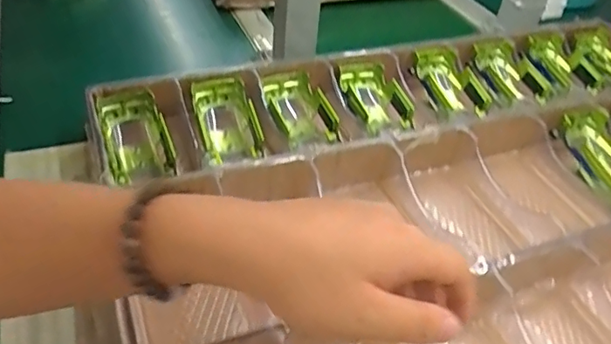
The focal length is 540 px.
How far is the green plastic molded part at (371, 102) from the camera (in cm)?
57.1
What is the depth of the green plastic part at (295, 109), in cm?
54.7
